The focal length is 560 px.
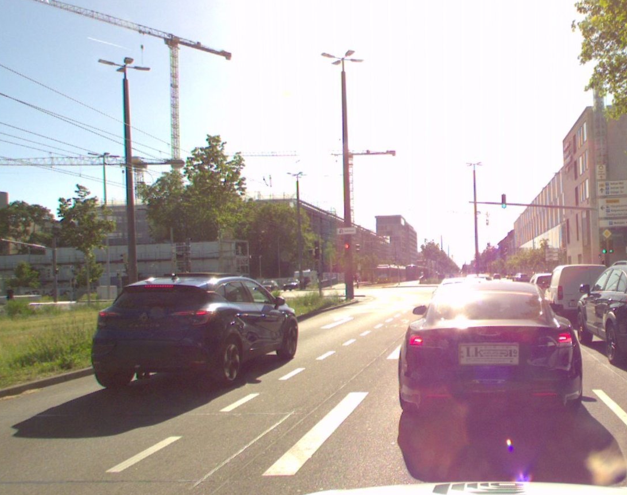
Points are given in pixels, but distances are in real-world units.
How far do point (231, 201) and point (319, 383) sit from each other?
1170 cm

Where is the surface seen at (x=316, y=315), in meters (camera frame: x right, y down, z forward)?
(0.30, 2.53, 21.74)

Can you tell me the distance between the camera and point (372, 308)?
25.4 metres

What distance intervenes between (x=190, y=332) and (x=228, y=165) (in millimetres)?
13048

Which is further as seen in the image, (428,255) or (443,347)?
(428,255)

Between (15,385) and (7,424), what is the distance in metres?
1.96

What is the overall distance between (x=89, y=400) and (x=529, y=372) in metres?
5.61

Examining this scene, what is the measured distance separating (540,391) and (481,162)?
6417cm

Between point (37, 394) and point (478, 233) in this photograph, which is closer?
point (37, 394)

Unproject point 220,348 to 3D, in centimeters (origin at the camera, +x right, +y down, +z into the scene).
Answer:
(-114, 135, 812)

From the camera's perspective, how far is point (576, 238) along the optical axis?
70377mm

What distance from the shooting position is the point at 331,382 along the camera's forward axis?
26.6ft

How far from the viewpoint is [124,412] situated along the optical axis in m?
7.17

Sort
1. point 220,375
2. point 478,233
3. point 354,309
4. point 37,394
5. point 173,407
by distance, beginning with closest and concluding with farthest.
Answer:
point 173,407 < point 220,375 < point 37,394 < point 354,309 < point 478,233

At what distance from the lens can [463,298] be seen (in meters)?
5.73

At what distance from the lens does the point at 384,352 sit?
11.1m

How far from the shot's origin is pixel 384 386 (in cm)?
757

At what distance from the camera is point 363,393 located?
7.25 meters

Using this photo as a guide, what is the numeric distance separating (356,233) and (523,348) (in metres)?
28.4

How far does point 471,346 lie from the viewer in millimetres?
5299

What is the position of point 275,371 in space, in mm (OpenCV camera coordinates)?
(-513, 2000, 9549)

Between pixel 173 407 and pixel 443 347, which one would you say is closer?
pixel 443 347

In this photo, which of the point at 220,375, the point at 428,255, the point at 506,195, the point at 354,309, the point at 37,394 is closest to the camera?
the point at 220,375
